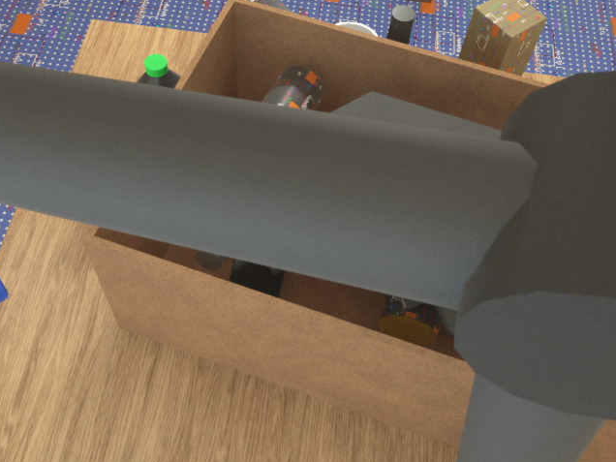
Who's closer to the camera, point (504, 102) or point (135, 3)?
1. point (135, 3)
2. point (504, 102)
2
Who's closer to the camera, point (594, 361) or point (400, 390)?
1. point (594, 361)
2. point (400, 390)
1
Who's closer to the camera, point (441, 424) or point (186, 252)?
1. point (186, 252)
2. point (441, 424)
2
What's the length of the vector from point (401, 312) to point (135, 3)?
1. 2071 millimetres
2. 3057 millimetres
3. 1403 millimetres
1
